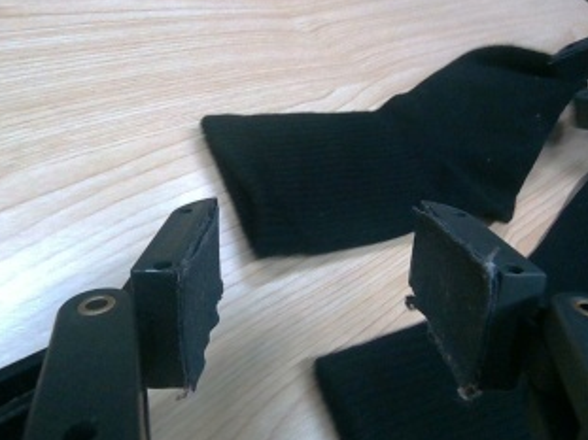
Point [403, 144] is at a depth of 8.4 inches.
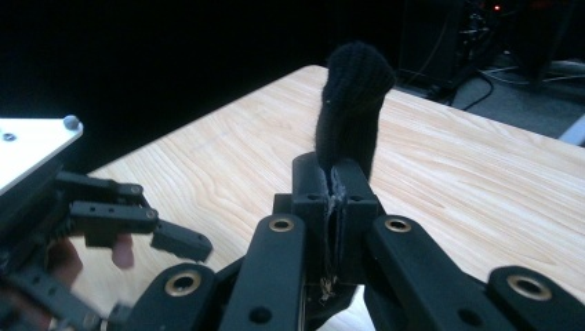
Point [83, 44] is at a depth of 24.8 inches.
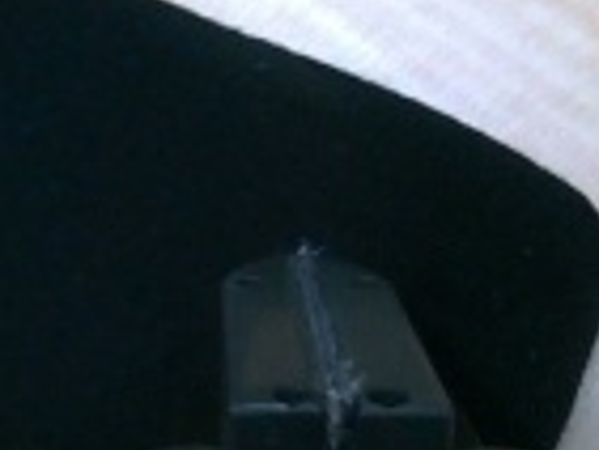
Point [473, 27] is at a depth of 5.4 inches.
